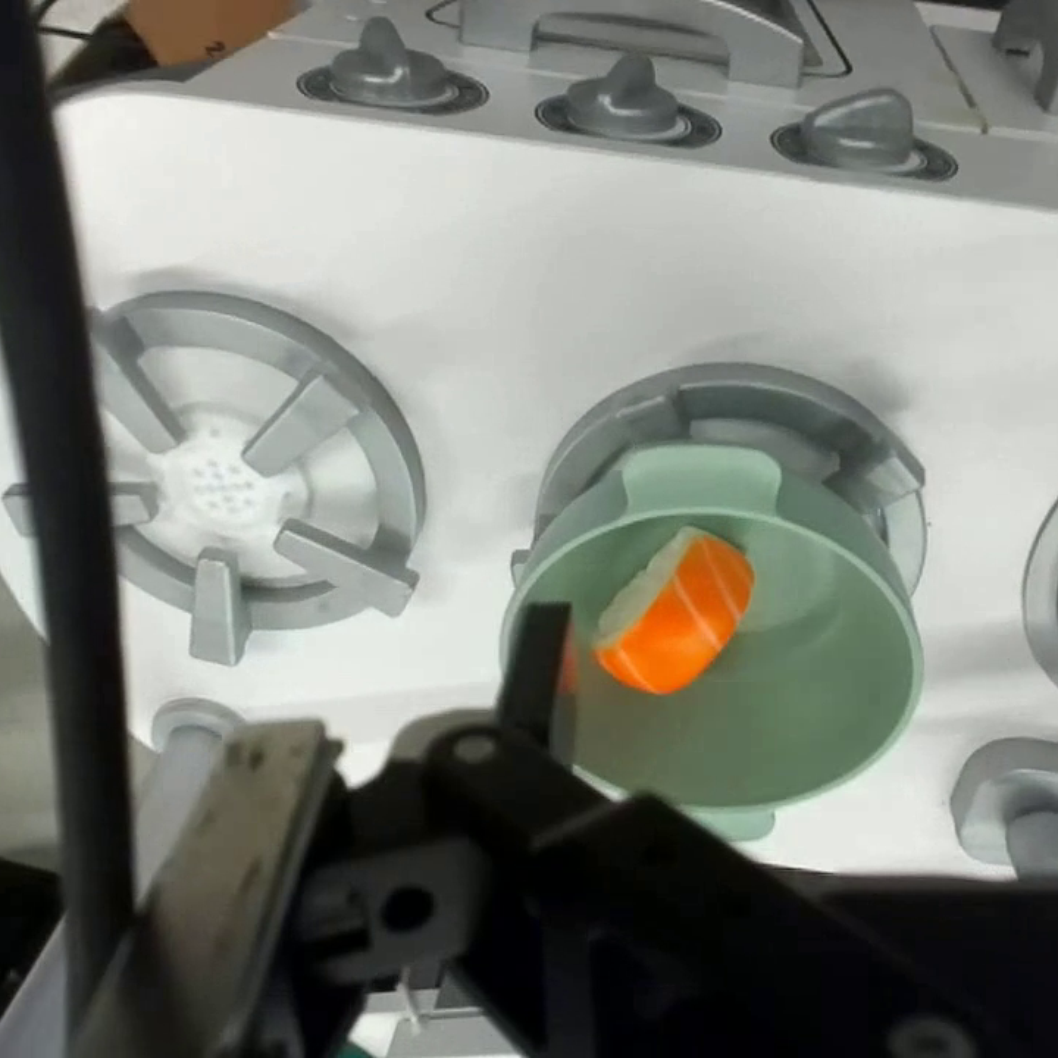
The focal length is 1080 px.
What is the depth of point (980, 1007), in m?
0.078
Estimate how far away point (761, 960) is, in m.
0.076
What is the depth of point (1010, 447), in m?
0.339
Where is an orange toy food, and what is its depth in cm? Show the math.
Pixel: (670, 619)
Endpoints: (616, 678), (739, 551)
Apparent size = √((739 - 616)² + (678 - 551)²) = 177 px
Actual size ≈ 5.3 cm
Depth = focal length × actual size / apparent size = 1080 × 5.3 / 177 = 32.3 cm
